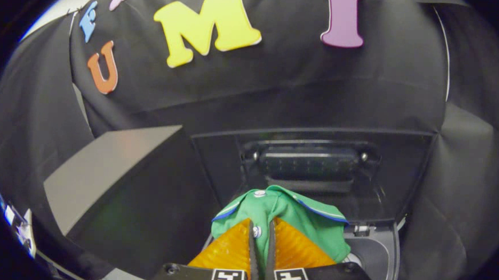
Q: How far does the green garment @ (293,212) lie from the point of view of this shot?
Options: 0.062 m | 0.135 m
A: 0.135 m
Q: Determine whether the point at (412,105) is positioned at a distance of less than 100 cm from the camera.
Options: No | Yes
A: Yes
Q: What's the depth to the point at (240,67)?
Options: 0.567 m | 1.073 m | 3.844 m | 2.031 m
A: 0.567 m
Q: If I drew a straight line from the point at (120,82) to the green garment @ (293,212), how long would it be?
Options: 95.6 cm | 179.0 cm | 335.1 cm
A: 95.6 cm
